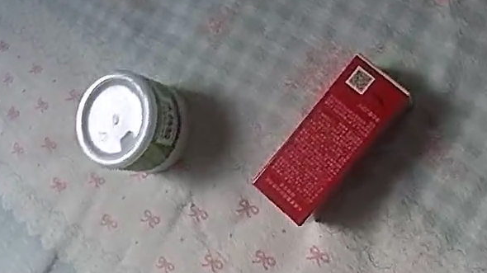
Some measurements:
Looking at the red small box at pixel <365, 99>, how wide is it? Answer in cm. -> about 4.0 centimetres
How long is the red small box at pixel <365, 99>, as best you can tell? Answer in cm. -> about 10.1 centimetres
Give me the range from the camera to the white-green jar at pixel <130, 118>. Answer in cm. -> about 32.7 centimetres
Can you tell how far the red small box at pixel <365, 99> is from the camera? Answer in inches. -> about 11.5 inches
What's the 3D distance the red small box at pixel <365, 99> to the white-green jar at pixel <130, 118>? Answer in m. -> about 0.153 metres
